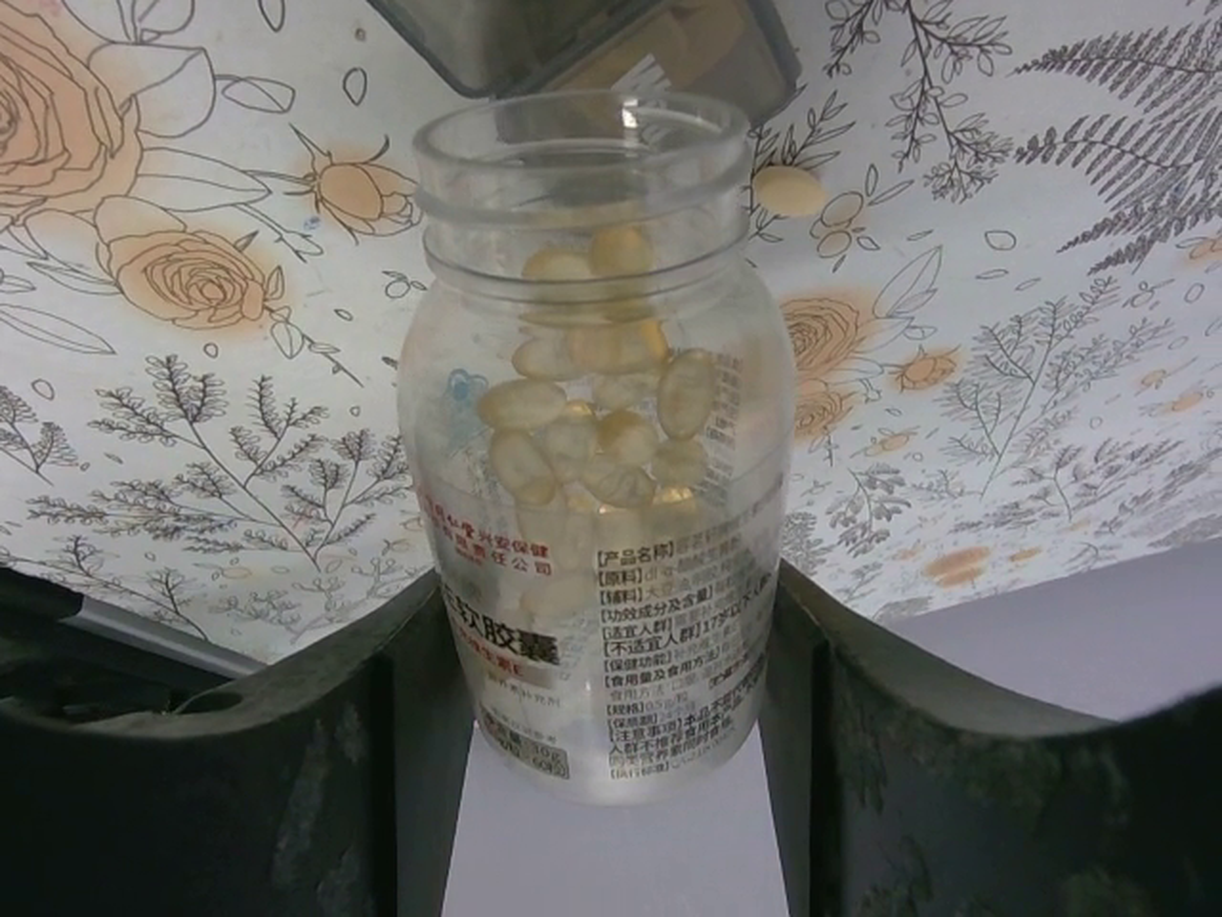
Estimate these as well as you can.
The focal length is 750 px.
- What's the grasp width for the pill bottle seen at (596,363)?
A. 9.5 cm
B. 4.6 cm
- B
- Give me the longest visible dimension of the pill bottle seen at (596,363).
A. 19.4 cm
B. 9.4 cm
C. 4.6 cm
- B
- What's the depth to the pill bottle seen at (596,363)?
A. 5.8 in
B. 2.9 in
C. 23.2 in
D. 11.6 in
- B
